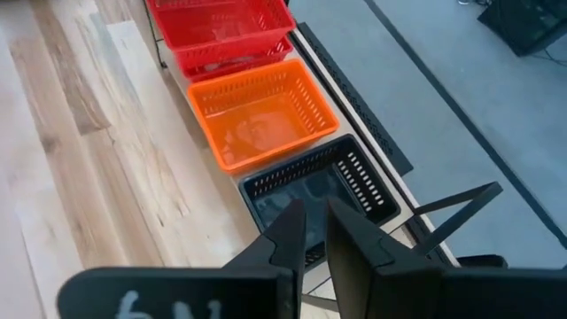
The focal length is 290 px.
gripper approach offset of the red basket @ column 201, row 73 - 28.4 cm
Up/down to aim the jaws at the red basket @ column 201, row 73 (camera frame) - up
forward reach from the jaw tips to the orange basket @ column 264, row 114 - 30.0 cm
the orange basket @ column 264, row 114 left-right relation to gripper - left
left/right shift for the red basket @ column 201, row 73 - 12.1 cm to the left
